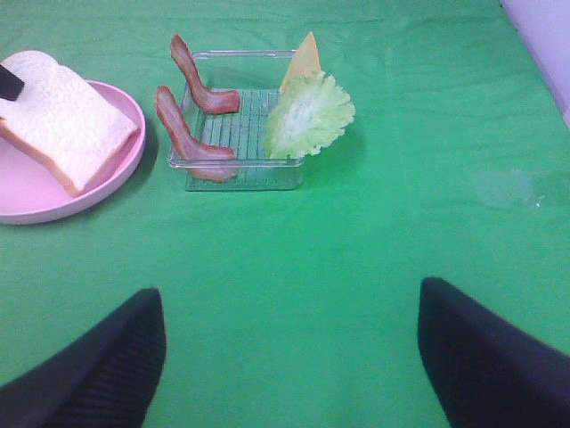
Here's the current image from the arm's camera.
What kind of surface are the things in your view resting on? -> They are resting on a flat, plain green surface.
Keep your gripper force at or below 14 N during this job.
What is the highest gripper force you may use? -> 14 N
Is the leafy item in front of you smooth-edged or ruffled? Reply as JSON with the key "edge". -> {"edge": "ruffled"}
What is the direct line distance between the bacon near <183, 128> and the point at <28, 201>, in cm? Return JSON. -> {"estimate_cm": 16.8}
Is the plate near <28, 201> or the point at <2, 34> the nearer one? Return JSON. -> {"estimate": "plate near <28, 201>"}
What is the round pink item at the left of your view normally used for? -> Holding or serving food
